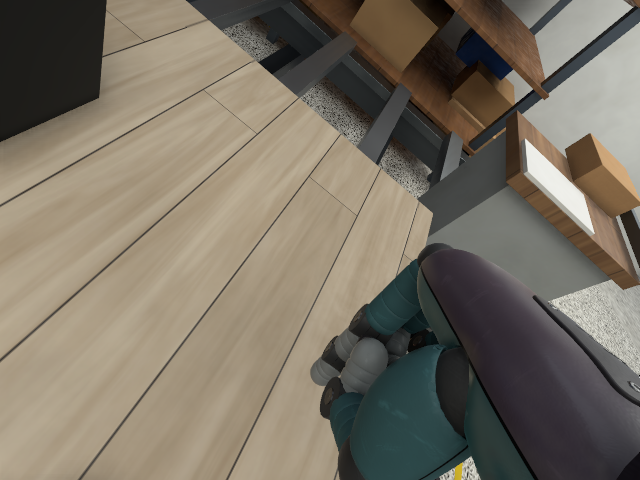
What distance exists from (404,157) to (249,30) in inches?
53.89

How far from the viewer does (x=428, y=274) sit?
12.2 cm

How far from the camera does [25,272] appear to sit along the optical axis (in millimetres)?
410

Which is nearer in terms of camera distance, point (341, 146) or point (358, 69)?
point (341, 146)

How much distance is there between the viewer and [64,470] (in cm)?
34.8

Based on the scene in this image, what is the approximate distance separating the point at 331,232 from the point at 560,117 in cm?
383.8

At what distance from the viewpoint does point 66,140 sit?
51.2 cm

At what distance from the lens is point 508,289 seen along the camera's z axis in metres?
0.100

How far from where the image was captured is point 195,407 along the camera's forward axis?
1.427 feet

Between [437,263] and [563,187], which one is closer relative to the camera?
[437,263]

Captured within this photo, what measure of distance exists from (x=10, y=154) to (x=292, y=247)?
42.3 centimetres

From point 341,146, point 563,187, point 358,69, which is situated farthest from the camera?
point 358,69

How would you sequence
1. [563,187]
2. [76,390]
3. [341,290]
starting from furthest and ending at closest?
[563,187] → [341,290] → [76,390]

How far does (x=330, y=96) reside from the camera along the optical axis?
2.433 metres

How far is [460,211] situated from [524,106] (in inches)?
49.90

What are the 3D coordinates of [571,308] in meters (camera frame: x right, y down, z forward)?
(2.054, 0.559, 2.830)

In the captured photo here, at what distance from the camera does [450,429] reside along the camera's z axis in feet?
0.280

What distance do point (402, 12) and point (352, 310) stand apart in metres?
2.121

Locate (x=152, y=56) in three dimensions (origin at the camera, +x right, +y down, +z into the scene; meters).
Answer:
(-0.331, -0.363, 0.685)

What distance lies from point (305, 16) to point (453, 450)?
2.412 m

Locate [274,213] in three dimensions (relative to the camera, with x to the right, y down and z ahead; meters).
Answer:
(-0.086, -0.050, 0.656)

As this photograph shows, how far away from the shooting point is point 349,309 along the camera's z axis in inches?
25.21

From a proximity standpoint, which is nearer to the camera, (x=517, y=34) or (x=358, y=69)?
(x=358, y=69)
